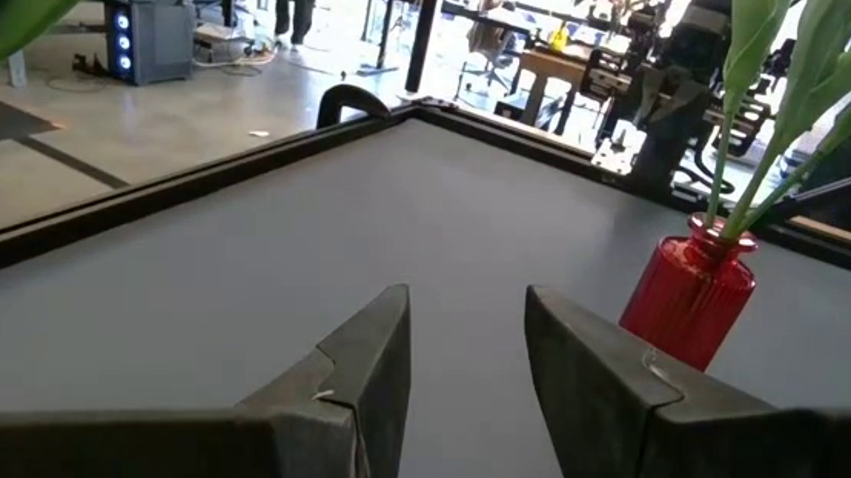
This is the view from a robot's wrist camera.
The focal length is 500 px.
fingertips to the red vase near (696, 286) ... 18.9 centimeters
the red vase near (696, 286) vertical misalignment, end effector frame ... 5.9 centimeters down
